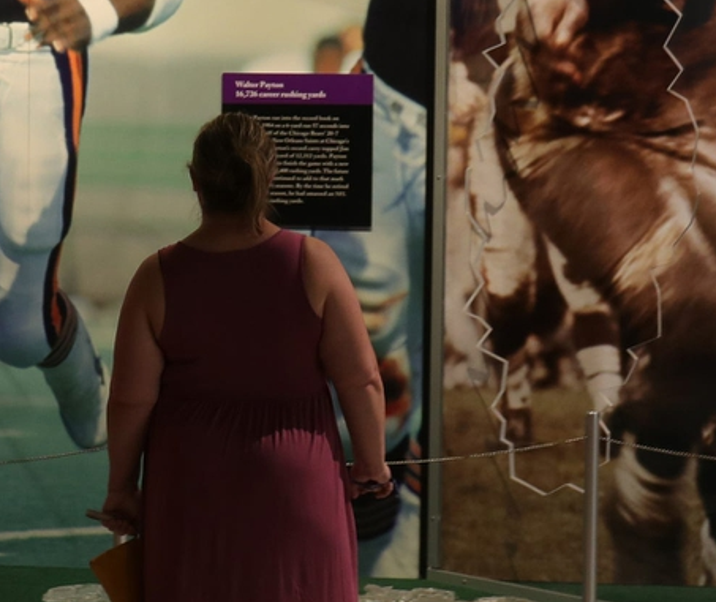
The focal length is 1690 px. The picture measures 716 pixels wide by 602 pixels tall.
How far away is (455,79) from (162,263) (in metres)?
2.12

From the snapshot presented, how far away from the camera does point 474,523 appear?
17.6 feet

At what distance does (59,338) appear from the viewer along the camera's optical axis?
5.57m

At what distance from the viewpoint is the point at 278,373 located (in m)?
3.27

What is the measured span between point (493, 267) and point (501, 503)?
2.44ft

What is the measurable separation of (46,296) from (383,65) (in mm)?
1338

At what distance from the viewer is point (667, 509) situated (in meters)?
4.91

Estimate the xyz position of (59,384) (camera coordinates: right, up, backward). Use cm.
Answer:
(-98, -27, -559)

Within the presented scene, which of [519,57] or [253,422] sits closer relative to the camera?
[253,422]

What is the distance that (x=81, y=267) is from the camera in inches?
217

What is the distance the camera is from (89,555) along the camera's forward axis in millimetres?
5628

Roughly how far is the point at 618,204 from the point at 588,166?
14 centimetres

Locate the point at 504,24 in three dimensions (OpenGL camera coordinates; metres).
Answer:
(0.44, 0.82, -4.99)

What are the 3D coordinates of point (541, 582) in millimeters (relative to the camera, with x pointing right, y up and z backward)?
(562, -859, -5217)

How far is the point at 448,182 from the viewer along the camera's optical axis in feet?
17.4

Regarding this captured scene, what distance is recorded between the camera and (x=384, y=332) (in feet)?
17.9

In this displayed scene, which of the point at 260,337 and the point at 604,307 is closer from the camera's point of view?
the point at 260,337

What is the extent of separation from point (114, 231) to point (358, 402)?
2.35m

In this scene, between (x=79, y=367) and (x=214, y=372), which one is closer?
(x=214, y=372)

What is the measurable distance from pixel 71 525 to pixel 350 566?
8.14 feet

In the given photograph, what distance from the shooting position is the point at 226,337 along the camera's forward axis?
10.7 feet
